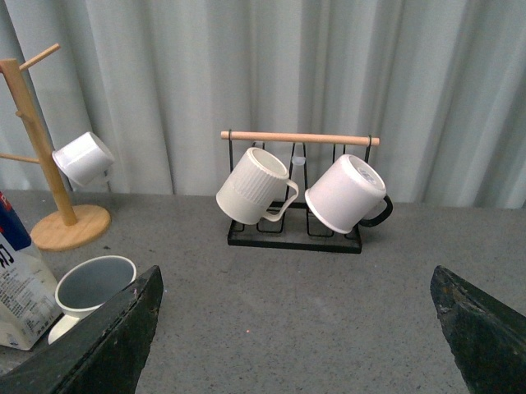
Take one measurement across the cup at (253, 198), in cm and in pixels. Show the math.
Real span ≈ 11.4 cm
Edge pixels: (238, 221), (280, 161)
Apparent span = √((280 - 238)² + (221 - 161)²) = 73 px
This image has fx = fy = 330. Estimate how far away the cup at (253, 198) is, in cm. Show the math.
Distance = focal length · real span / apparent span = 330 · 11.4 / 73 = 51.5 cm
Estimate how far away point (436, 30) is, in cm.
52.9
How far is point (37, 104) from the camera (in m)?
0.60
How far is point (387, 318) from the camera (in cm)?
42.7
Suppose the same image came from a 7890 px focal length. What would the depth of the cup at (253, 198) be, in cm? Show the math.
Distance = focal length · real span / apparent span = 7890 · 11.4 / 73 = 1232.1 cm
